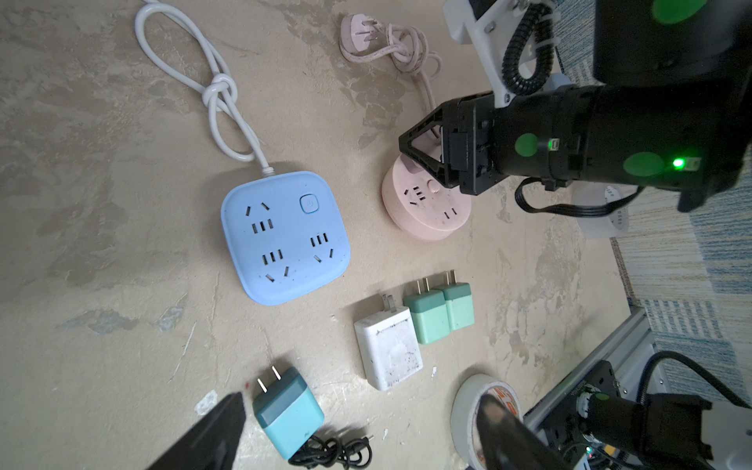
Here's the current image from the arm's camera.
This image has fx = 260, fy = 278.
Query: If the blue square power strip at (288,243) slid steadily leftward across the picture while the teal plug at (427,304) stayed put, would their side-to-side gap shrink at first?
Result: No
Query: If a tool sweeps the blue square power strip at (288,243) leftward in the camera image, does the blue square power strip at (288,243) get closer to the round pink power strip at (429,209)?
Result: No
